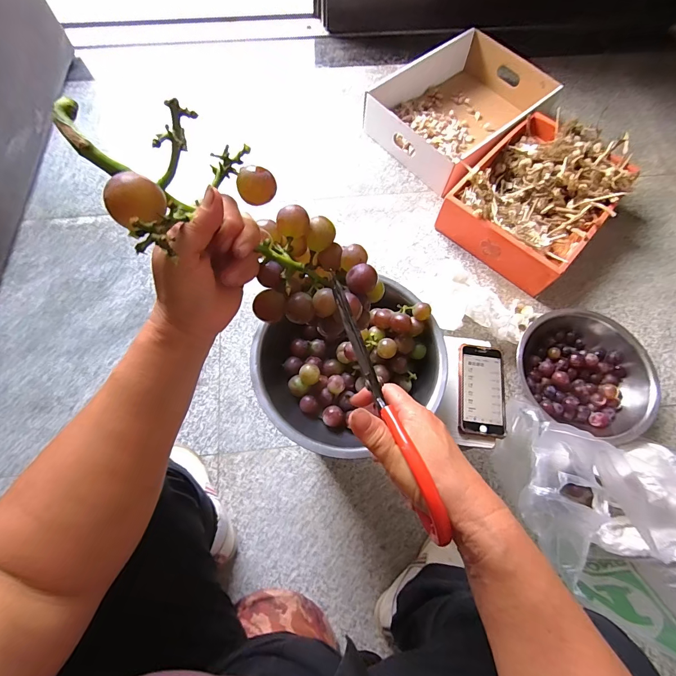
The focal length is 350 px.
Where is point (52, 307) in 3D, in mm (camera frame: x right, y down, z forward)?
(-661, -70, 808)

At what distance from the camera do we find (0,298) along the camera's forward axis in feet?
2.674

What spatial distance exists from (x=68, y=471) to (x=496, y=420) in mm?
501

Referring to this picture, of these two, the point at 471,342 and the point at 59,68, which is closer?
the point at 471,342

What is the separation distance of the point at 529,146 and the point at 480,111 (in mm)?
273

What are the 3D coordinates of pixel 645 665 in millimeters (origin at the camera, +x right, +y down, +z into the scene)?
(235, 250, 267)

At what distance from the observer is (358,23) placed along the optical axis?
1.101 meters

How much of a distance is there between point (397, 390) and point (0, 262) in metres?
1.050

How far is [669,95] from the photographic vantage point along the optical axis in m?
1.119

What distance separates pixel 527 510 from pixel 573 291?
56.9 cm

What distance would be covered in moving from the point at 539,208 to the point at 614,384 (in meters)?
0.434

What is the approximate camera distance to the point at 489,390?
53.2 cm

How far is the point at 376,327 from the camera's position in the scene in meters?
0.514

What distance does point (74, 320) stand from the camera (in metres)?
0.800

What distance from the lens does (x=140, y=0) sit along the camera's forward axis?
1.666 metres

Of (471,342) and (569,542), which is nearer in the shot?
(569,542)

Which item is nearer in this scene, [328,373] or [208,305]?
[208,305]

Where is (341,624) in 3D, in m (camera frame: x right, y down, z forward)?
(0.005, 0.480, 0.587)

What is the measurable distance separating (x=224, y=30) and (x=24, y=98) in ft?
2.071

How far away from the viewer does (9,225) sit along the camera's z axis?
33.70 inches

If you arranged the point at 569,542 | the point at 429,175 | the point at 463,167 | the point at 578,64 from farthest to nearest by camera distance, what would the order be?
the point at 578,64 > the point at 429,175 > the point at 463,167 > the point at 569,542

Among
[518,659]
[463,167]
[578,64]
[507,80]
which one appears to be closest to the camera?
[518,659]

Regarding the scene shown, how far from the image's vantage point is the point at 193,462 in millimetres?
649
